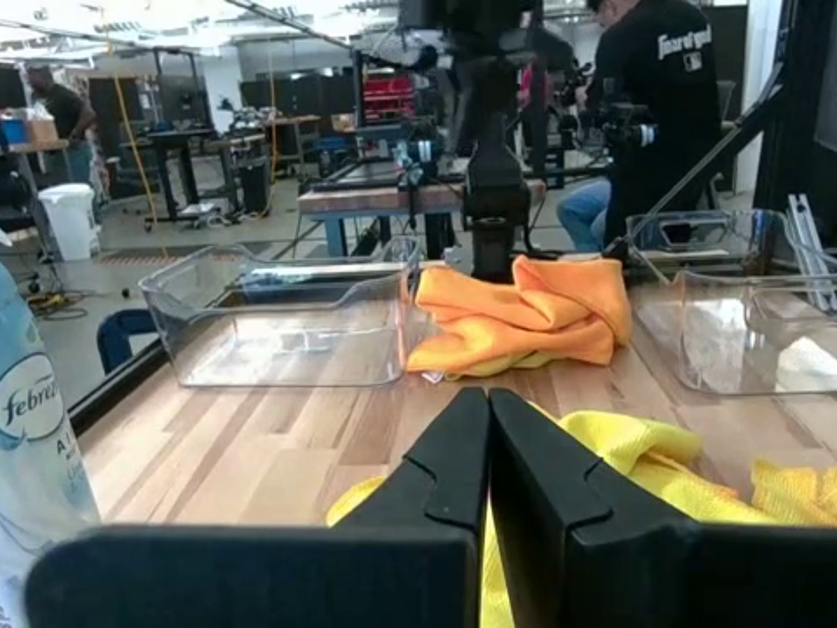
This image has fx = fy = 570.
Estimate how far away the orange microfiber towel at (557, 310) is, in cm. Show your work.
True size ≈ 18.0 cm
Edge pixels: (439, 323), (628, 303)
Size in pixels = √((628 - 439)² + (323 - 303)²) = 190 px
Depth = focal length × true size / size in pixels = 570 × 18.0 / 190 = 54.0 cm
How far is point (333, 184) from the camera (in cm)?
206.7
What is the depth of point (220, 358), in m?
0.56
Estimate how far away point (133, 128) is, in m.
4.14
